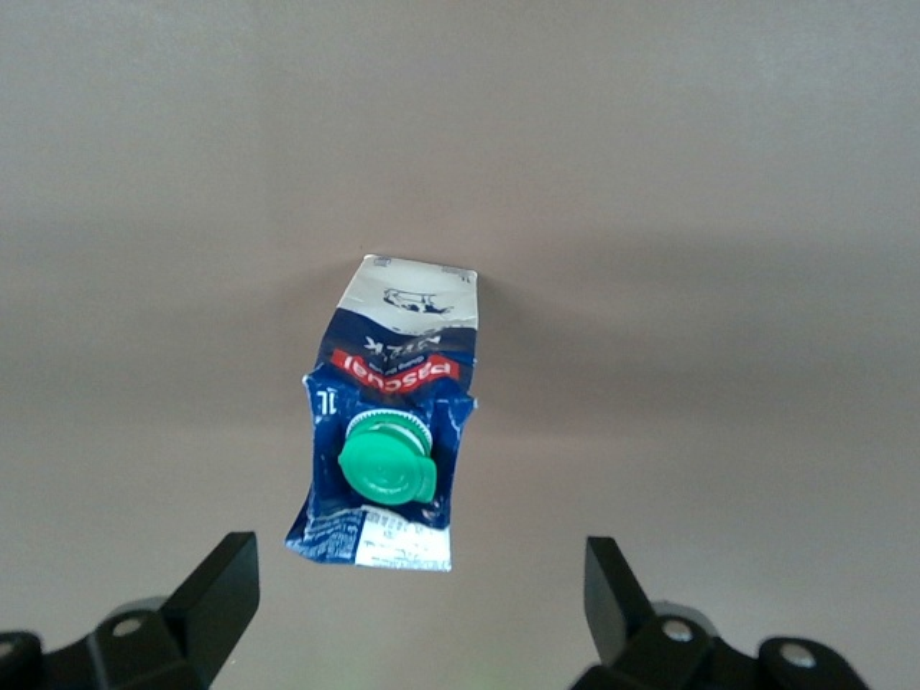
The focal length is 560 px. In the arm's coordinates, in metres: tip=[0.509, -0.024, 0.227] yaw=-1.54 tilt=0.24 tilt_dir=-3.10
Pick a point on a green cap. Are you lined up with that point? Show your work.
Green cap: at (384, 460)
Going straight down, the gripper lands at: (430, 490)
Offset right in the image ≈ -0.016 m
Offset up in the image ≈ 0.010 m
Image right, in the arm's axes = (cos(yaw), sin(yaw)) = (cos(-1.54), sin(-1.54)) = (0.031, -1.000)
Image up, in the arm's axes = (-sin(yaw), cos(yaw)) = (1.000, 0.031)
Move = offset right × image right + offset up × image up = -0.016 × (0.031, -1.000) + 0.010 × (1.000, 0.031) = (0.010, 0.016) m
Goal = tip + move = (0.509, -0.024) + (0.010, 0.016) = (0.519, -0.008) m
Distance to move = √(0.010² + 0.016²) = 0.019 m
Lined up (within 0.02 m)? 0.019 < 0.02, so yes
